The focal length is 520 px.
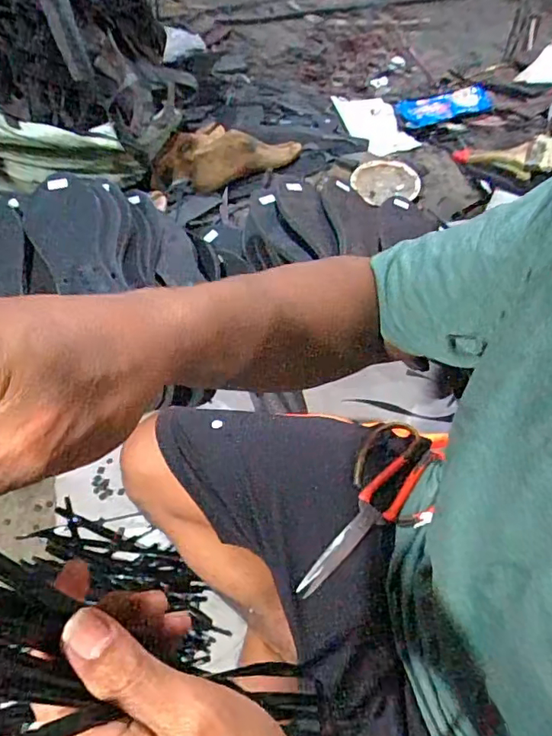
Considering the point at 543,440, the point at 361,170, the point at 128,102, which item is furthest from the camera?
the point at 361,170

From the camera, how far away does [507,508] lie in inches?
12.50

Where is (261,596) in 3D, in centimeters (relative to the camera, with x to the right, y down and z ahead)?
(-1.6, 25.4, 57.9)

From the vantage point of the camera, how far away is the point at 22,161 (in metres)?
0.861

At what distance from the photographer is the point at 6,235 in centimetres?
70.7

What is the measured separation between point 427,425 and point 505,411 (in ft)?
1.531

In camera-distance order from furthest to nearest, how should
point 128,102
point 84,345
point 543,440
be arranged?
point 128,102 → point 543,440 → point 84,345

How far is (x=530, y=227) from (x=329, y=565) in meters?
0.388

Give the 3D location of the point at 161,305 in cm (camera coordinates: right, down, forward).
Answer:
(-4.8, -2.6, 21.9)

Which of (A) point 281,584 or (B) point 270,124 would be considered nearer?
(A) point 281,584

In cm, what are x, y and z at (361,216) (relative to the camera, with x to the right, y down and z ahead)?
(12.9, -23.0, 79.2)

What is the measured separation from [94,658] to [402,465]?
41.3 cm

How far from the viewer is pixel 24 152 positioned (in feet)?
2.781

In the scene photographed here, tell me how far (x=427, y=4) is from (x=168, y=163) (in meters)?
0.882

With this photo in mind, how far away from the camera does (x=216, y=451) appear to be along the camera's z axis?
568 millimetres

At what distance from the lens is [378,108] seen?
119.4cm

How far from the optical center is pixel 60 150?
0.865 m

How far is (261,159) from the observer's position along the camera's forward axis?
3.438ft

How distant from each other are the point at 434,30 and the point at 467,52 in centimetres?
10.6

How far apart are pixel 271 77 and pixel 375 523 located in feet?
3.733

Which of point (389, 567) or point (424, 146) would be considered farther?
point (424, 146)

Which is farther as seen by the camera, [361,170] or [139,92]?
[361,170]

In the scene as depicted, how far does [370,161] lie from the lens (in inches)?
41.99
